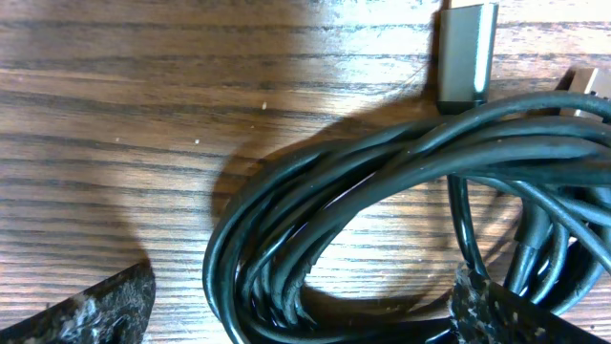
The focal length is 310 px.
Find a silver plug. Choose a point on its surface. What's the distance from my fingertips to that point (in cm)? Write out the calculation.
Where the fingertips would meet: at (303, 282), depth: about 9.5 cm
Silver plug: at (466, 53), depth: about 7.0 cm
Forward = object depth - fingertip depth = 7.0 - 9.5 = -2.5 cm
Right of the fingertips: about 3.7 cm
Down from the fingertips: about -6.1 cm
Distance = sqrt(forward^2 + right^2 + down^2) = sqrt((-2.5)^2 + 3.7^2 + (-6.1)^2) = 7.6 cm
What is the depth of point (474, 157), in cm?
6.6
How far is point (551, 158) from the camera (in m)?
0.07
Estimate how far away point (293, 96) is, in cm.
7.7
